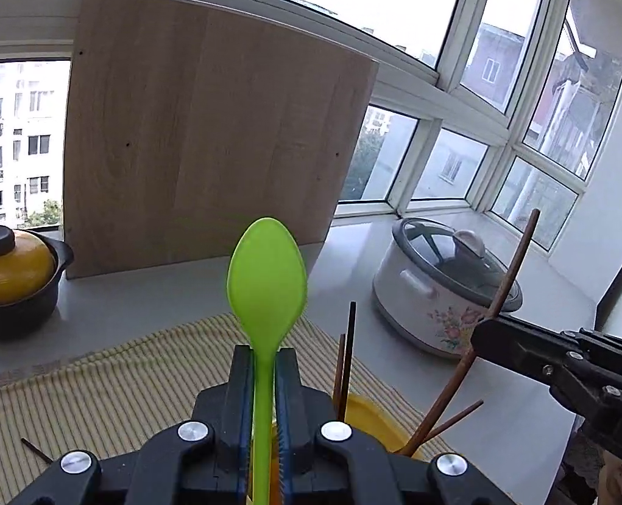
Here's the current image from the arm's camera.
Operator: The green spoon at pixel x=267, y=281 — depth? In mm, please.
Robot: 130mm
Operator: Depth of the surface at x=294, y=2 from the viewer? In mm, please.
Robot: 581mm
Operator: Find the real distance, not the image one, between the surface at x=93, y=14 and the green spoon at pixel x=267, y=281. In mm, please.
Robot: 421mm
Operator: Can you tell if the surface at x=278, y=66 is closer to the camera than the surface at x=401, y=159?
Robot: yes
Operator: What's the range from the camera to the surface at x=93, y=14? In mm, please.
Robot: 321mm
